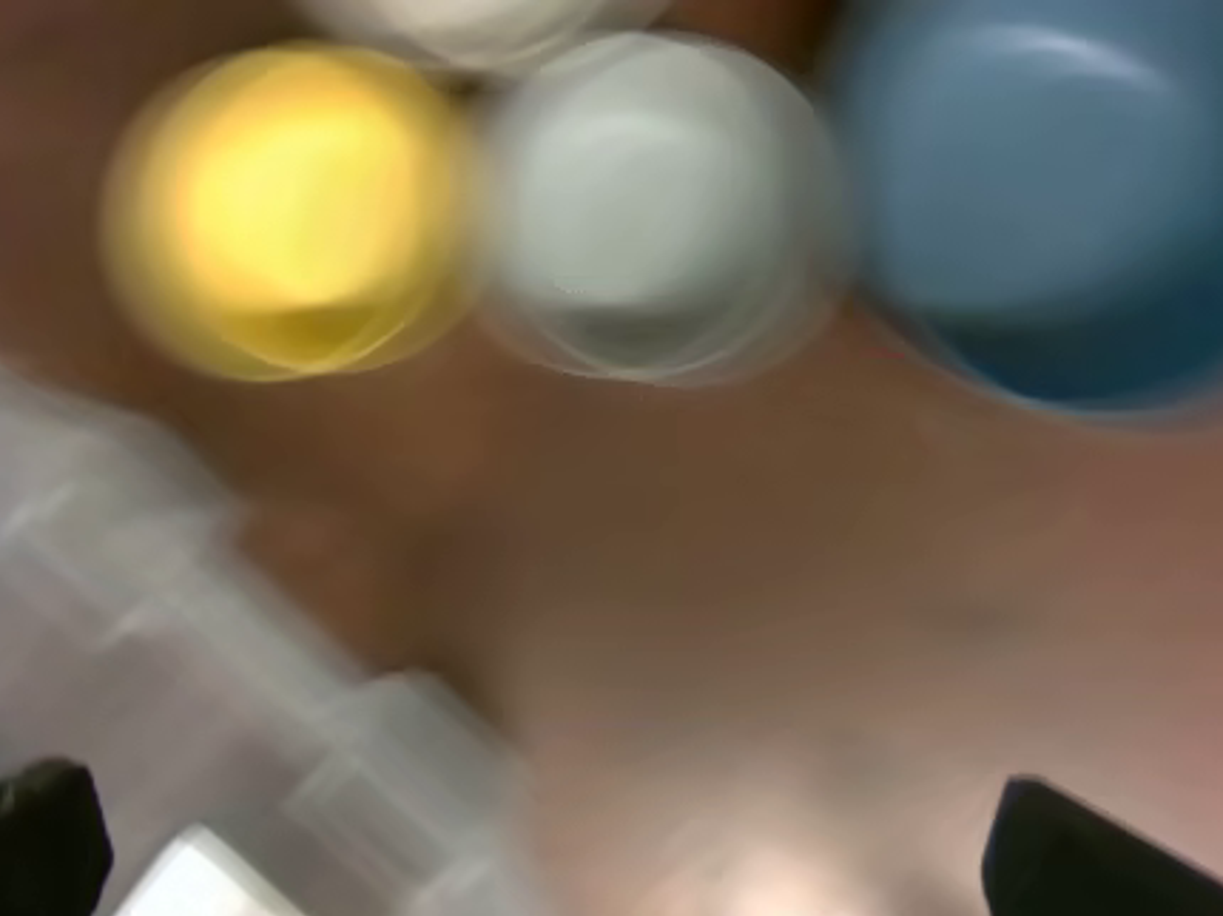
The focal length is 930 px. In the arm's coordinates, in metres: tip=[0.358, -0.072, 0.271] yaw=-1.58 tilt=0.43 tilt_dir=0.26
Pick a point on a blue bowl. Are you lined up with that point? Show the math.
Blue bowl: at (1119, 152)
Spot straight below the gripper: (619, 584)
Error right in the image ≈ 0.186 m
Error up in the image ≈ 0.166 m
Image right, in the arm's axes = (cos(yaw), sin(yaw)) = (cos(-1.58), sin(-1.58)) = (-0.009, -1.000)
Image up, in the arm's axes = (-sin(yaw), cos(yaw)) = (1.000, -0.009)
Move = error right × image right + error up × image up = 0.186 × (-0.009, -1.000) + 0.166 × (1.000, -0.009) = (0.164, -0.187) m
New position = tip + move = (0.358, -0.072) + (0.164, -0.187) = (0.522, -0.259) m
Distance to move = √(0.164² + (-0.187)²) = 0.249 m
Lined up (within 0.02 m)? 0.249 ≥ 0.02, so no
